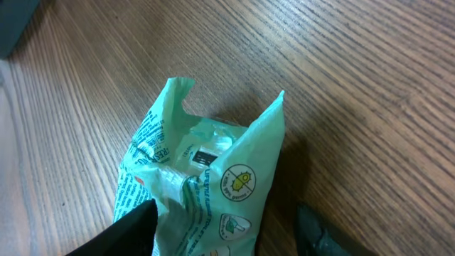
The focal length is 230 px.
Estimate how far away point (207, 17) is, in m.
0.141
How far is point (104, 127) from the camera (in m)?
0.171
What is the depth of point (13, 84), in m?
0.255
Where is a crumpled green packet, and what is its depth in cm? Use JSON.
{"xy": [195, 188], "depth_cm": 7.6}
